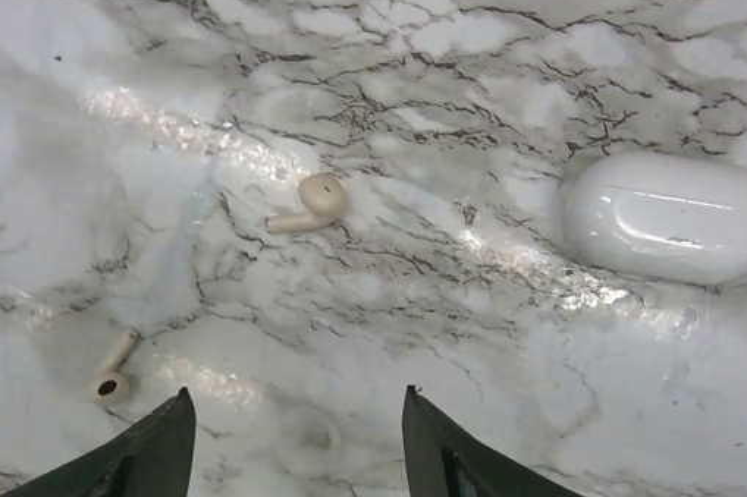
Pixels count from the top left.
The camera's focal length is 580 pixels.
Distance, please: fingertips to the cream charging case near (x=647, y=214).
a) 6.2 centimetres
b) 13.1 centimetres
b
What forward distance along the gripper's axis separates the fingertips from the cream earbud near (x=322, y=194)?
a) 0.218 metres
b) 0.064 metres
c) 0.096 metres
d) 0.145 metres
c
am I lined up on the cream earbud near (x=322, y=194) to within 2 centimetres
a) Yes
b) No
a
